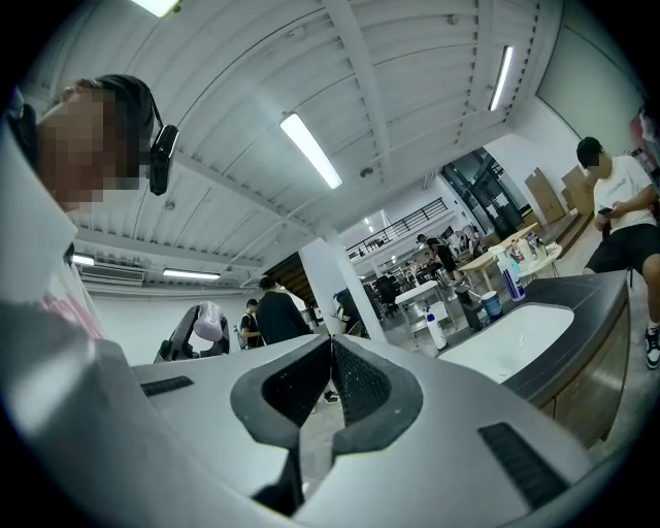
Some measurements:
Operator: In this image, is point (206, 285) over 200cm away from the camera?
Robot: Yes
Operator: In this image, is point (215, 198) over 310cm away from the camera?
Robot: No
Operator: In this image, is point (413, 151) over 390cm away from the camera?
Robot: No
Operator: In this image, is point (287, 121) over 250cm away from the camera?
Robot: No
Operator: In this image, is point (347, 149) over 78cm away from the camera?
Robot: Yes
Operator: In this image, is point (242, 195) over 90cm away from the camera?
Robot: Yes
